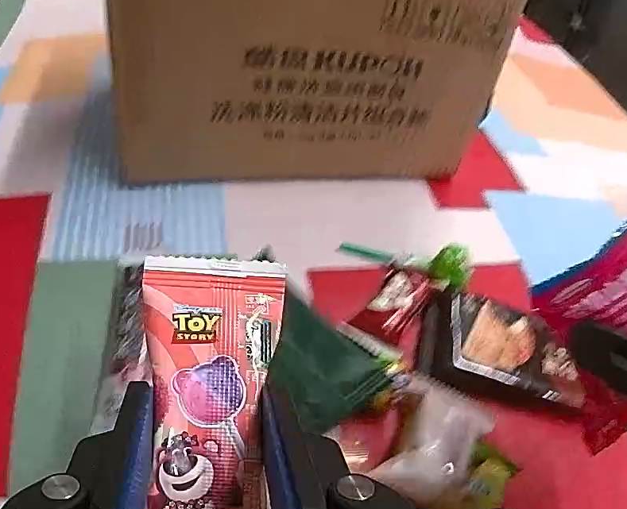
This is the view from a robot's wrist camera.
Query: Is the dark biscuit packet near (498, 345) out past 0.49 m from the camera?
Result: No
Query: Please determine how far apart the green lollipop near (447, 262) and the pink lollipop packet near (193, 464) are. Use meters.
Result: Approximately 0.198 m
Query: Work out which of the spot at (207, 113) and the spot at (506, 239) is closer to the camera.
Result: The spot at (207, 113)
